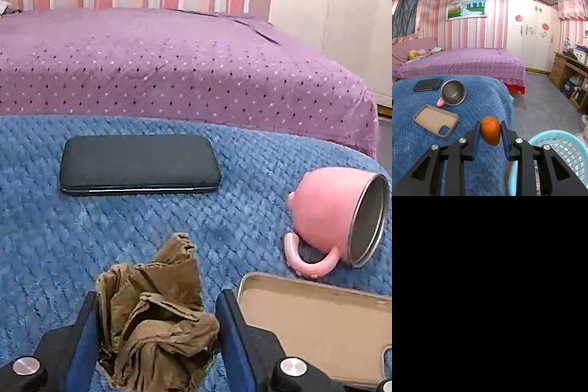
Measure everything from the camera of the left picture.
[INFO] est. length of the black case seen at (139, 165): 6 in.
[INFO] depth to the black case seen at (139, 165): 13 in.
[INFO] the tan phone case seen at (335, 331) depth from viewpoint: 8 in.
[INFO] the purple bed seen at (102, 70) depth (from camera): 35 in.
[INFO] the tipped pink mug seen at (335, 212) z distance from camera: 9 in.
